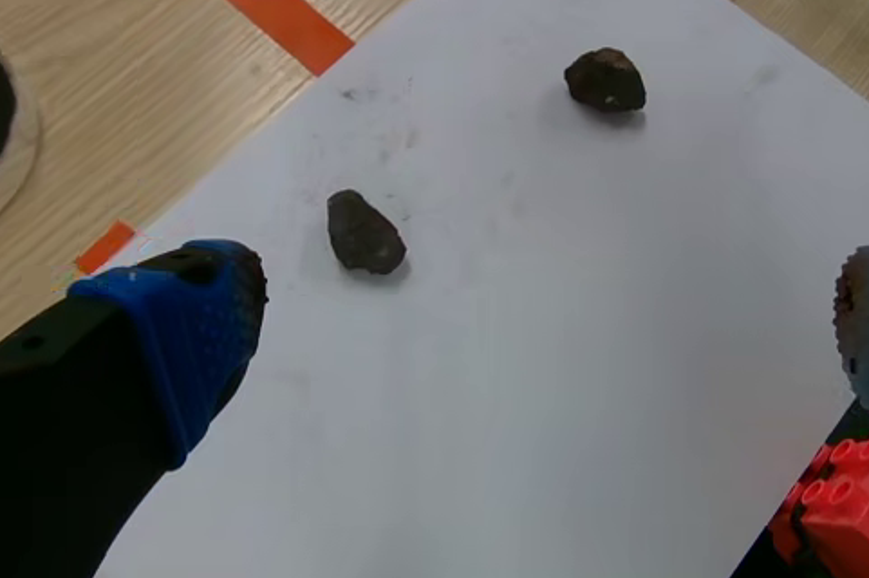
1. Would the small brown mineral at [602, 76] make it through a 0.04 m-wide passage? Write 1 for yes and 0 for no.
1
2. What's the depth to the white paper at [486, 474]? (Unit: meters) Use a full sentence.
The distance between the lens and the white paper at [486, 474] is 0.214 m.
3. Find the real distance, not the image one, between the white paper at [486, 474] and the small brown mineral at [602, 76]. (Unit: meters) Use a full sentence.
The straight-line distance between the white paper at [486, 474] and the small brown mineral at [602, 76] is 0.137 m.
